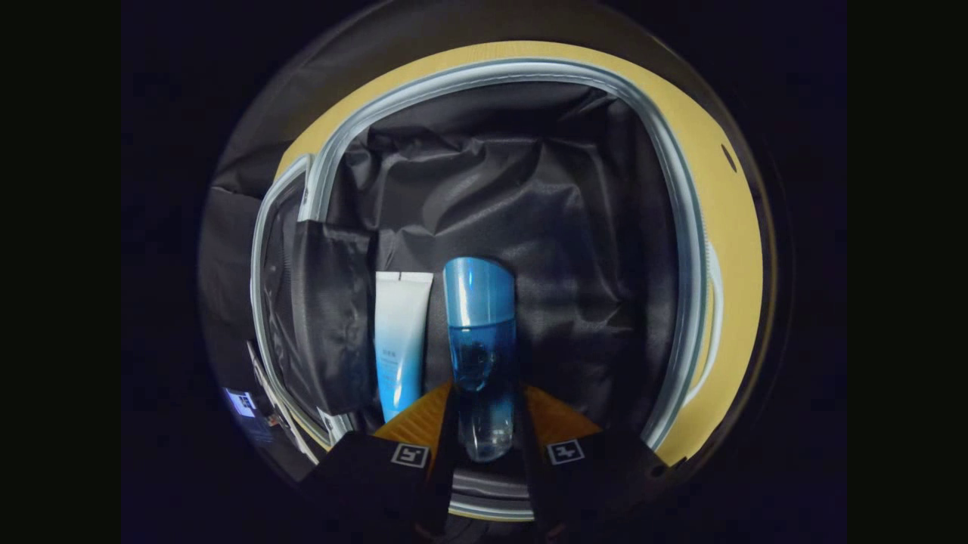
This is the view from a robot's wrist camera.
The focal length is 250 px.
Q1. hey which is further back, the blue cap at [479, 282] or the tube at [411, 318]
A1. the tube

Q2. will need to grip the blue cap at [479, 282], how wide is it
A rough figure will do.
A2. 4cm

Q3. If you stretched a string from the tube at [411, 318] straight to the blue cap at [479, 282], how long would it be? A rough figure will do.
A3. 6cm

